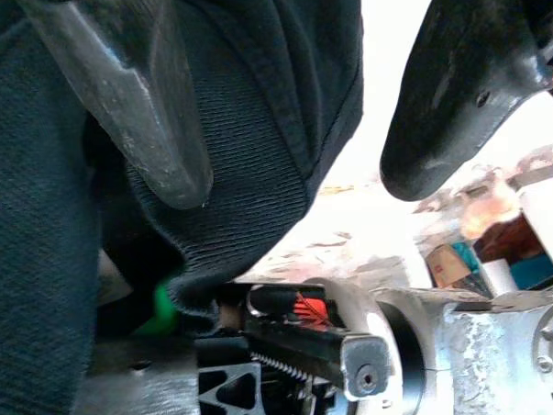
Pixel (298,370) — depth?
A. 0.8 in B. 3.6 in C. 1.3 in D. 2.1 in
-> B
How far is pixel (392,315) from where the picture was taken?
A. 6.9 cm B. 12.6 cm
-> B
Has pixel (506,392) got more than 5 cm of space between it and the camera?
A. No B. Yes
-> B
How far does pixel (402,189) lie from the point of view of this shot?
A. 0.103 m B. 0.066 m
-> A
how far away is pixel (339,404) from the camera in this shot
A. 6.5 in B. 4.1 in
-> B
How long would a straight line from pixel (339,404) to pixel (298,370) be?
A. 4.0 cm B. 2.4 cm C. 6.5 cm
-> B
